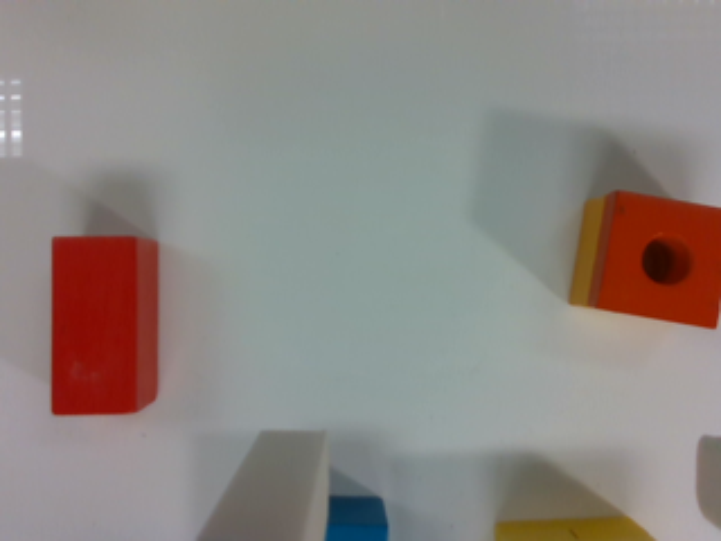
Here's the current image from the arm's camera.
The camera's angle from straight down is 0°.
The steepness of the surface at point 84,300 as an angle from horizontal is 2°.
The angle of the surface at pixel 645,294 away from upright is 89°.
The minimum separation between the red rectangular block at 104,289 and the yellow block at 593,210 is 14.9 cm.
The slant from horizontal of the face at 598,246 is 89°.
